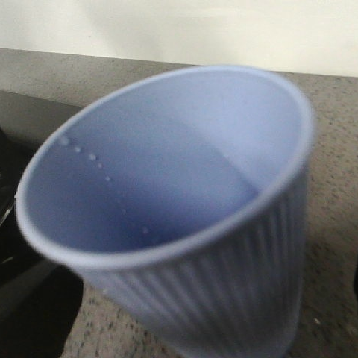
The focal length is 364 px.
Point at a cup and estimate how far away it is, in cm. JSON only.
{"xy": [171, 224], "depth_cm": 14.6}
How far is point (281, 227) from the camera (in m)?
0.088
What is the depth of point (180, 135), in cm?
13.6
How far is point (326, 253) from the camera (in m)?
0.190
